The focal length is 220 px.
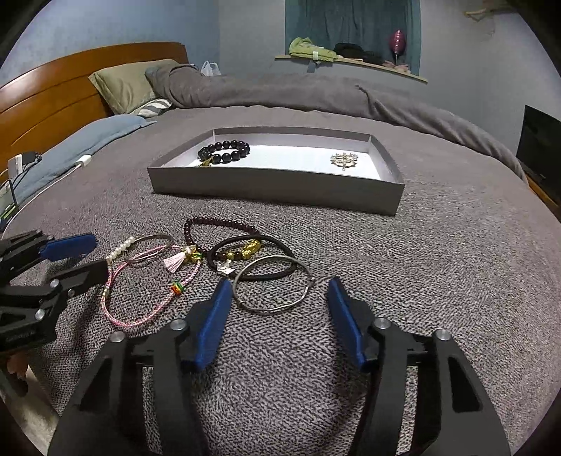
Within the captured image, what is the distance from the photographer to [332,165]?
0.293 m

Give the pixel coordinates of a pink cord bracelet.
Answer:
[147,294]

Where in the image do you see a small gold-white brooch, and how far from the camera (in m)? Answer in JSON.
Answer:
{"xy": [344, 160], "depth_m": 0.299}

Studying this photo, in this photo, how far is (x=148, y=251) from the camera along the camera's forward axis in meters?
0.154

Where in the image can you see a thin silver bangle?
(273, 284)

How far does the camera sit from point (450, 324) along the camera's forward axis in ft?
0.301

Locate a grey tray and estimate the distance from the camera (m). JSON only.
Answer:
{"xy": [273, 184], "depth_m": 0.206}

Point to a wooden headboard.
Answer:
(52,87)

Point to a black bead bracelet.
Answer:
(224,151)

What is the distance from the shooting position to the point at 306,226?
0.601ft

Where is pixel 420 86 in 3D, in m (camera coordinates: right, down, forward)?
(1.499, -1.508, 1.510)

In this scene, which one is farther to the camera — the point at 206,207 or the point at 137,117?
the point at 137,117

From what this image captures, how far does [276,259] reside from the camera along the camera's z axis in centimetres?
15.2

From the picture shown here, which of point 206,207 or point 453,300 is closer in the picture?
point 453,300

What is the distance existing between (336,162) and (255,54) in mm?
2383

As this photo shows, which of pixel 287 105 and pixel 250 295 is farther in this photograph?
pixel 287 105

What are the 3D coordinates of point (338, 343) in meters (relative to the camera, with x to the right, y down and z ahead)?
(0.031, 0.058, 0.097)

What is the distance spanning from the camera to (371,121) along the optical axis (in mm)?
603

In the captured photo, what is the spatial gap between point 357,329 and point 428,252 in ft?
0.404

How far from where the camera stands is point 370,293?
4.76 inches

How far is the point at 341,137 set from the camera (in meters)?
0.335

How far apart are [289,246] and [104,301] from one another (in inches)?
5.66

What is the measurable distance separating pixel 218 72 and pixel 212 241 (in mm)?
2263
